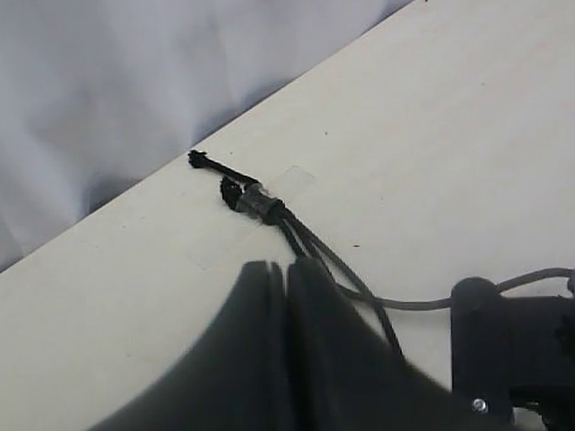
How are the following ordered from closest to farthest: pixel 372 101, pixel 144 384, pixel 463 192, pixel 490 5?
pixel 144 384
pixel 463 192
pixel 372 101
pixel 490 5

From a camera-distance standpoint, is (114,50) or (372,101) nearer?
(114,50)

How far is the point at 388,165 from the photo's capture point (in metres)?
0.576

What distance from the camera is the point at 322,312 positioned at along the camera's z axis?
9.5 centimetres

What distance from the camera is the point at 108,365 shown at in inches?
18.40

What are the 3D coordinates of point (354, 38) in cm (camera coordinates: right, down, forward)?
(8.2, -21.6, 72.7)

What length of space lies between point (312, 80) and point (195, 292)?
0.297 metres

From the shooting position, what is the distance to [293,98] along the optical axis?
65.8 centimetres

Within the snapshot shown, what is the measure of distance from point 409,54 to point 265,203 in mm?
284

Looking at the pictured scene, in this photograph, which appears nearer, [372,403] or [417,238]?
[372,403]

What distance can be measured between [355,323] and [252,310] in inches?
0.63

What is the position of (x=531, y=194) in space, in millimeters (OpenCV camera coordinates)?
(213, -19, 535)

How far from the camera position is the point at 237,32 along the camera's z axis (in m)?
0.587

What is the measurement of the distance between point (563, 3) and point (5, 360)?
28.33 inches

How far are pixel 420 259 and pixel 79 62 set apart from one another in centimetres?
32.1

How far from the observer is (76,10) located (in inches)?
17.99

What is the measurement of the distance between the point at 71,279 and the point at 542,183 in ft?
1.376

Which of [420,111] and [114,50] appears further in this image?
[420,111]

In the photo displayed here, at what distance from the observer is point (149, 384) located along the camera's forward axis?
17.88 inches

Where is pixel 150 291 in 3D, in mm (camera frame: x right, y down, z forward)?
(-114, 63, 508)

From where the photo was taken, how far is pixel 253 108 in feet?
2.141

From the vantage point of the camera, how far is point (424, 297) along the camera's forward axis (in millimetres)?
476

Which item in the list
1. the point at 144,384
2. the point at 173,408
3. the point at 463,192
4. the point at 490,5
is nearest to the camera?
the point at 173,408
